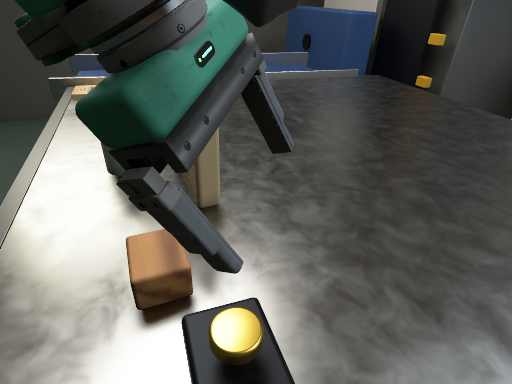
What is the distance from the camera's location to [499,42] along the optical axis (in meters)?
2.010

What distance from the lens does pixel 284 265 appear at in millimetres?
524

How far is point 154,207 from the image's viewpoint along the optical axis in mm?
163

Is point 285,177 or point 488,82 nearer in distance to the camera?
point 285,177

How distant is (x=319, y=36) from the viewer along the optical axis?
2482 millimetres

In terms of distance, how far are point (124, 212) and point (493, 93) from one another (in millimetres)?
2628

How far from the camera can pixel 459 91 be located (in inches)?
83.07

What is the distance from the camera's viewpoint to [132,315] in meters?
0.432

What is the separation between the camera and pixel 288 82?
165.7 cm

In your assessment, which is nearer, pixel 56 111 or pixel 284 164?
pixel 284 164

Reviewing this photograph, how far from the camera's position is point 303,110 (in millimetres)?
1253

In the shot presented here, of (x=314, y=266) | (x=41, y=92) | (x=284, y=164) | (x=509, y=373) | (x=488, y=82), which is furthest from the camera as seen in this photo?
(x=41, y=92)

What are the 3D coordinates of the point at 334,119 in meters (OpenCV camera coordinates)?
(0.294, -0.271, 1.175)

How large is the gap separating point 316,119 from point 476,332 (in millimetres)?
872

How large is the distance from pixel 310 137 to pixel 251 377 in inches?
31.63

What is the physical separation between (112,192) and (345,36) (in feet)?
6.789

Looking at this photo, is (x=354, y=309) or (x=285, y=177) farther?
(x=285, y=177)

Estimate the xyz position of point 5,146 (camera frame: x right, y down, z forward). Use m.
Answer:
(-2.105, -0.382, 2.640)

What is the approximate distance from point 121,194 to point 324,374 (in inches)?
20.92

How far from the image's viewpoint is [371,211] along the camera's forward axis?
67.0 centimetres

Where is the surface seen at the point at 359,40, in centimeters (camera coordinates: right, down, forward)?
(73.1, -107.0, 221.8)

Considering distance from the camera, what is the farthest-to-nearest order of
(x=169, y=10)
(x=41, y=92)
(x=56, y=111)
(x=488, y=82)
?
(x=41, y=92) > (x=488, y=82) > (x=56, y=111) > (x=169, y=10)

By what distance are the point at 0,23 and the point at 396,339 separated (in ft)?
12.241
